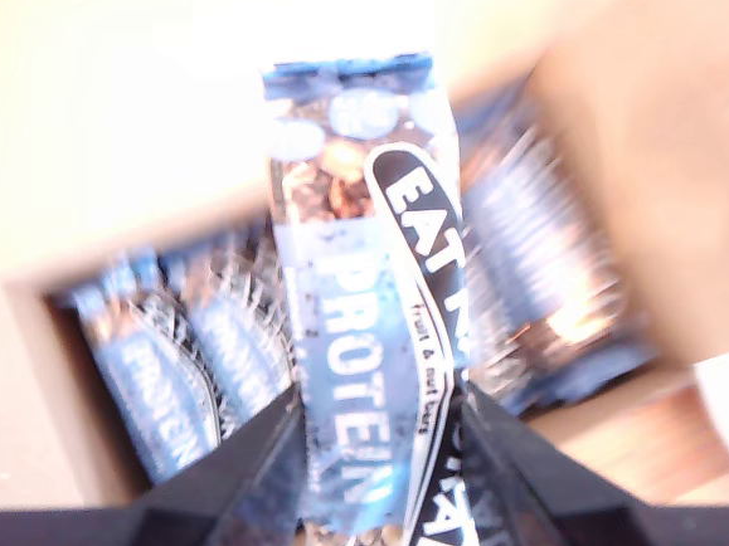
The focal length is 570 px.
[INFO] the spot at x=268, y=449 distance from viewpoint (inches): 3.8
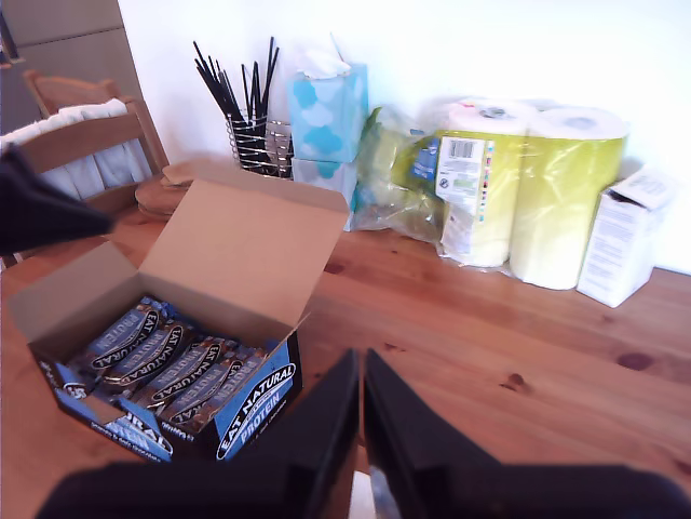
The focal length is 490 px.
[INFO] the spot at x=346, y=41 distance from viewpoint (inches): 30.4
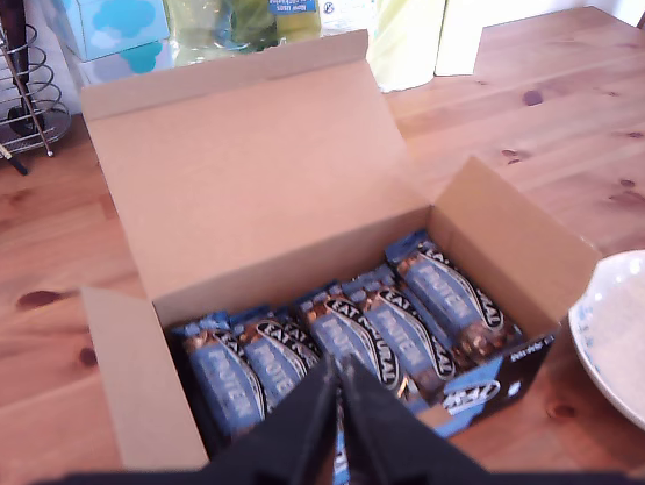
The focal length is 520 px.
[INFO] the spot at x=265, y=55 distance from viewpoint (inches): 16.1
